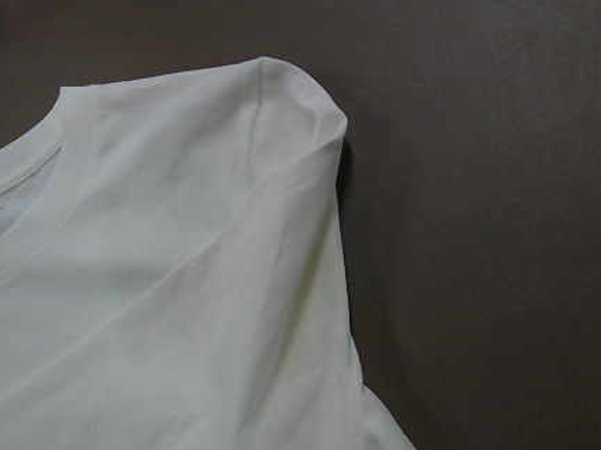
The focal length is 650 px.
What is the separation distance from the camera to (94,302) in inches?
14.15

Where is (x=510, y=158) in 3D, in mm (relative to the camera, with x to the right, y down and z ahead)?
(98, -31, 305)

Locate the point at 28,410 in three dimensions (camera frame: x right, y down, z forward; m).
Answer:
(-0.154, 0.105, 0.357)

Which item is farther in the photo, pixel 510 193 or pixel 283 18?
pixel 283 18

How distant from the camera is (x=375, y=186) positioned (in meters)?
0.323

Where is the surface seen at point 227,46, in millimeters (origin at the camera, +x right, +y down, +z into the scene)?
(-42, -101, 370)

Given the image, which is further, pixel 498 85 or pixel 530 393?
pixel 498 85

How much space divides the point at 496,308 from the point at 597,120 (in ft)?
0.313

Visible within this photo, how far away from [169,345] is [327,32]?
0.187 meters

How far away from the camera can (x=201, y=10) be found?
1.252ft

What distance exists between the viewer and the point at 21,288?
37.7 centimetres

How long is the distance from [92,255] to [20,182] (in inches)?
2.96

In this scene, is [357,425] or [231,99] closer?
[357,425]

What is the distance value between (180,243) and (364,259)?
0.103m

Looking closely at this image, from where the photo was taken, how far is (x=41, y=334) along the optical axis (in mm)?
366

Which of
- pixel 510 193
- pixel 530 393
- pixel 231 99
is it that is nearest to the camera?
pixel 530 393

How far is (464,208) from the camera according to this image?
0.306 meters

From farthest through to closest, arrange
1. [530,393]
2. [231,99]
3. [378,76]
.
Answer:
1. [231,99]
2. [378,76]
3. [530,393]

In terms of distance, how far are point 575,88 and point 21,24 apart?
0.340m

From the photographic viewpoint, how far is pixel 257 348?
0.304 meters

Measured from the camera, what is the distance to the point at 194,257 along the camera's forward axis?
34.5 cm

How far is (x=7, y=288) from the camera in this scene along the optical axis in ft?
1.249

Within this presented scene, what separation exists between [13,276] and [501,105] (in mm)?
289
